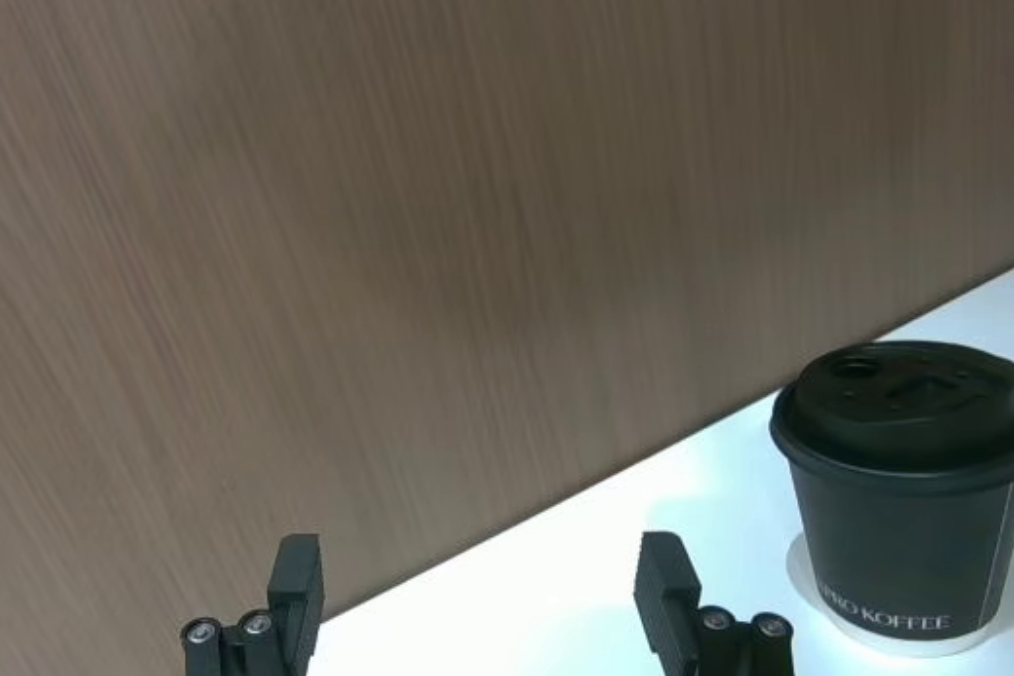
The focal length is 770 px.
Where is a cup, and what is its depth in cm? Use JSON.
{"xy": [911, 441], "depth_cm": 25.4}
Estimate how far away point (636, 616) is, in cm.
36.2
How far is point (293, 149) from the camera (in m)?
0.34
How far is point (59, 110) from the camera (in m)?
0.30
